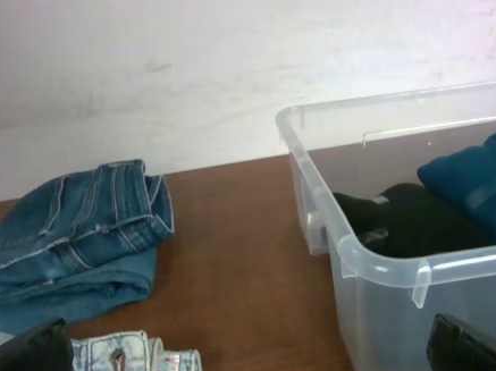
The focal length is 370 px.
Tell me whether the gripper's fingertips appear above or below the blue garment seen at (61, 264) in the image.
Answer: below
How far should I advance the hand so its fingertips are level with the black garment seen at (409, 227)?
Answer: 19.9 cm
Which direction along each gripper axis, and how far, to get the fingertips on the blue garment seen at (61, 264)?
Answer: 17.8 cm to the left, then 12.8 cm down, then 21.1 cm forward
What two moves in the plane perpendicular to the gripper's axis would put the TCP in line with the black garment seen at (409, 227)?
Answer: 13.2 cm to the right, then 8.1 cm down
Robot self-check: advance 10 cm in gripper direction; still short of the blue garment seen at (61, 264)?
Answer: yes
